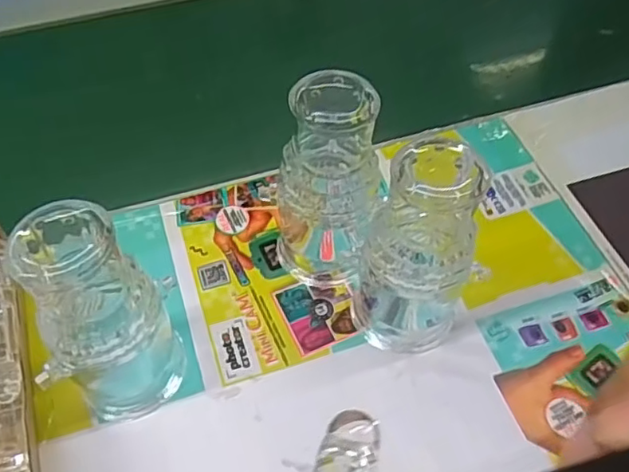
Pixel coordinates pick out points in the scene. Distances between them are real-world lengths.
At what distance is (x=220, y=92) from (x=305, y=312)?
0.878ft

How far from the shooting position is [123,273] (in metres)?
0.34

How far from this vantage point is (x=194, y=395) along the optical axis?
43.1 cm

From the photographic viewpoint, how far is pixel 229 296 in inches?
18.85

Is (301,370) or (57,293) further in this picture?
(301,370)

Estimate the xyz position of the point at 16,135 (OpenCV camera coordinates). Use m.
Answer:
(-0.330, -0.111, 0.656)

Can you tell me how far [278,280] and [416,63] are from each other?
0.982 feet

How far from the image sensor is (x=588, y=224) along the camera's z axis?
1.725 ft

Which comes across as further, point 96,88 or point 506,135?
point 96,88

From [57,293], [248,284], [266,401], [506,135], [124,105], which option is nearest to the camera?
[57,293]

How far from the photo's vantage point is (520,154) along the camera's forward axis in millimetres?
567

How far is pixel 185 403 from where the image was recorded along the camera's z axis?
0.42m

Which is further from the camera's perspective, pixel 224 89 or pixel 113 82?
pixel 113 82

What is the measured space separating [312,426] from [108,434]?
0.459 feet

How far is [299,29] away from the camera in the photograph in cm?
70.0

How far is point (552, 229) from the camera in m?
0.52

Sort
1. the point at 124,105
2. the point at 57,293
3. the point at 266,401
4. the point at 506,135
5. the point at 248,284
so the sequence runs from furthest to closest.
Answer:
1. the point at 124,105
2. the point at 506,135
3. the point at 248,284
4. the point at 266,401
5. the point at 57,293

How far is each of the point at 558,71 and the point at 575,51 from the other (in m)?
0.03

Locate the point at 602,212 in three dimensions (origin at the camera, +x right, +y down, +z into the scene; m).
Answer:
(0.278, -0.023, 0.579)

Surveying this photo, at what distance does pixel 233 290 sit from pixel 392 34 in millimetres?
335

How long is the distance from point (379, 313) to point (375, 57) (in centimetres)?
31.8

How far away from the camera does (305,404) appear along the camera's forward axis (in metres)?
0.43

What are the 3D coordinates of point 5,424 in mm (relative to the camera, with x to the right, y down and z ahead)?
(-207, 126, 397)
